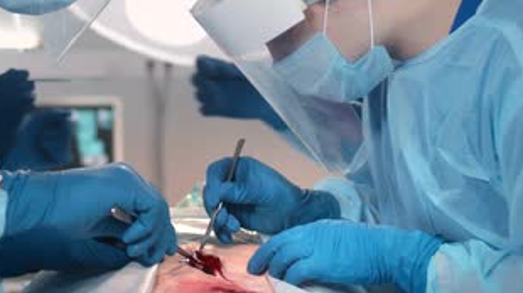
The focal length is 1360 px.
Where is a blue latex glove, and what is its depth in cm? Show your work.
Pixel: (348, 256)
Edges: (253, 255), (431, 258)
Size in pixels = sqrt((431 - 253)^2 + (258 - 255)^2) = 178 px
True size ≈ 19.8 cm
Distance = focal length * true size / size in pixels = 1360 * 19.8 / 178 = 151.3 cm
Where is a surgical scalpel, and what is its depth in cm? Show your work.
Pixel: (221, 204)
Edges: (199, 253), (243, 140)
Size in pixels = sqrt((243 - 199)^2 + (253 - 140)^2) = 121 px
True size ≈ 15.8 cm
Distance = focal length * true size / size in pixels = 1360 * 15.8 / 121 = 177.6 cm
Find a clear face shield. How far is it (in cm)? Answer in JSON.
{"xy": [274, 31], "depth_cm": 154.8}
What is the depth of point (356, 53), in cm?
159.2
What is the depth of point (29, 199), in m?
1.454
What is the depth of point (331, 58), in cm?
158.2
